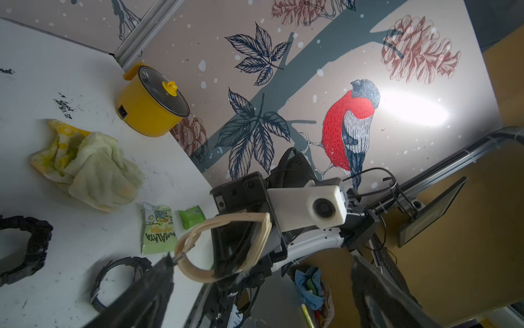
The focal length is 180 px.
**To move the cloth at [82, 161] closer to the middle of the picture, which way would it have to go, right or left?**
right

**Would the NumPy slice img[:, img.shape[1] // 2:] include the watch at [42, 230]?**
no

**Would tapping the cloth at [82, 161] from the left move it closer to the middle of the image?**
yes

